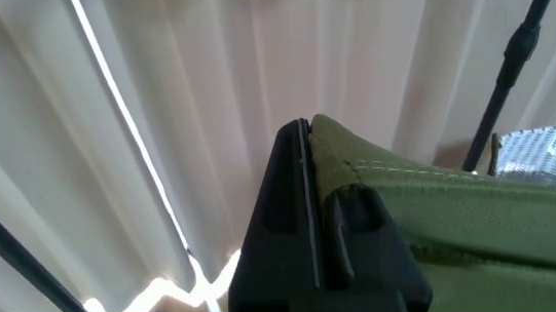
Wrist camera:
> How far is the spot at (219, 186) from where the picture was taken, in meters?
about 0.838 meters
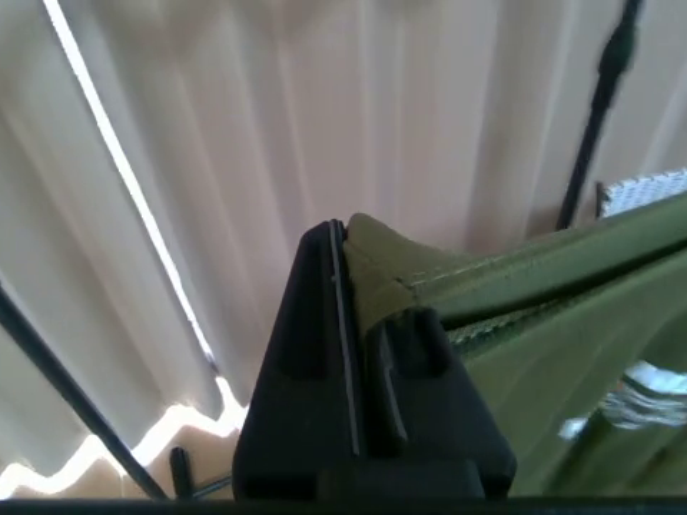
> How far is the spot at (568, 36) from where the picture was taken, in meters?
about 0.827 meters
